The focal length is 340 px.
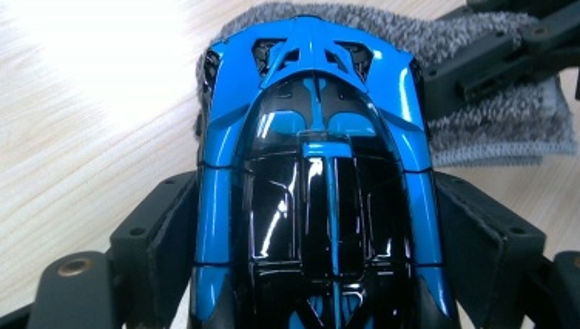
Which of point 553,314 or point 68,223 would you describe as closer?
point 553,314

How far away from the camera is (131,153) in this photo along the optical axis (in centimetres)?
21.8

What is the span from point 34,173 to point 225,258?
19.4 cm

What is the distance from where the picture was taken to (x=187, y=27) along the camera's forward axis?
0.297 m

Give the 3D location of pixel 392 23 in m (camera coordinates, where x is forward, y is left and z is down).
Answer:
(0.141, -0.042, -0.058)

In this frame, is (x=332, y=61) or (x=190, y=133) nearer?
(x=332, y=61)

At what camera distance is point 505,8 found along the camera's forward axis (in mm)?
145

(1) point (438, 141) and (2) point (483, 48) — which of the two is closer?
(2) point (483, 48)

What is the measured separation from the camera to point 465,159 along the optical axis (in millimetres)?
146

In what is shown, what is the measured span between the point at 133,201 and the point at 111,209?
1.3 centimetres

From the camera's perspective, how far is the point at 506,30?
0.127 m

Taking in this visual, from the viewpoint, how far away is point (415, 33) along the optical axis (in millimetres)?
136

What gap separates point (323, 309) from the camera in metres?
0.073

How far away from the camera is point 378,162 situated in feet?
0.270

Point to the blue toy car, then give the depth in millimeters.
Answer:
(313, 141), 83 millimeters

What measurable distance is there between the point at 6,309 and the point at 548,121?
26.0cm

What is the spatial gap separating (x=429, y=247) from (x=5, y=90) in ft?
0.984

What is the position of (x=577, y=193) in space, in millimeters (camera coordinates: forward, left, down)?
(230, -193, 20)
